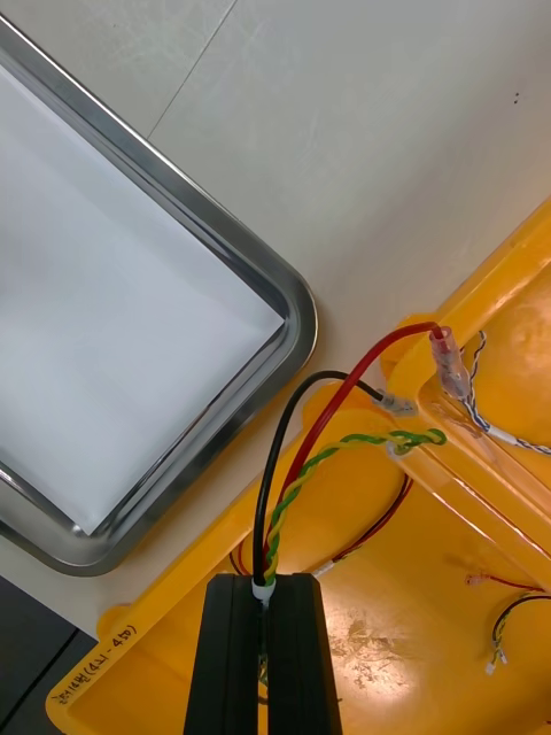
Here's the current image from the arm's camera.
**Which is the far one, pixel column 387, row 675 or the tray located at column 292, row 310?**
Pixel column 387, row 675

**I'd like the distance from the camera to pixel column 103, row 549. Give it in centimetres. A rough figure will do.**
30 cm

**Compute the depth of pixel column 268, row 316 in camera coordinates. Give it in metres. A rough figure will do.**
0.27 m

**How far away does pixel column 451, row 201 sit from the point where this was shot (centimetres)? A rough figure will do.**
24 cm

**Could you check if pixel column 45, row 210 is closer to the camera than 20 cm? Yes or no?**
No

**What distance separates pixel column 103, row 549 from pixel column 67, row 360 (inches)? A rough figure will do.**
5 in

